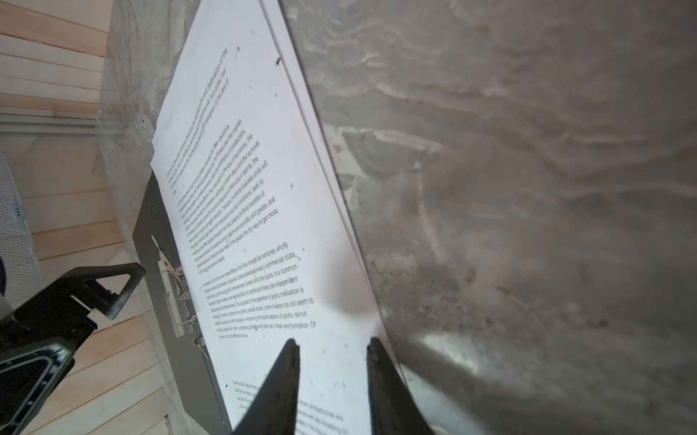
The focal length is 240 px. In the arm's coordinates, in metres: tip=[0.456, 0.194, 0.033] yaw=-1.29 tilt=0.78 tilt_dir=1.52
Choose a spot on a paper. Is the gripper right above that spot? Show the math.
Paper: at (274, 269)
Spot straight below the gripper: (353, 331)
Offset right in the picture ~ -0.054 m
Offset up in the picture ~ 0.010 m
Picture right, in the arm's axes = (cos(yaw), sin(yaw)) = (cos(-1.29), sin(-1.29)) = (0.277, -0.961)
Picture up, in the arm's axes = (-sin(yaw), cos(yaw)) = (0.961, 0.277)
Move = offset right * picture right + offset up * picture up = -0.054 * (0.277, -0.961) + 0.010 * (0.961, 0.277) = (-0.005, 0.055) m
Goal = tip + move = (0.456, 0.194) + (-0.005, 0.055) = (0.451, 0.249) m
Length of the move = sqrt((-0.005)**2 + 0.055**2) = 0.055 m
Lined up (within 0.02 m)? 0.055 >= 0.02, so no
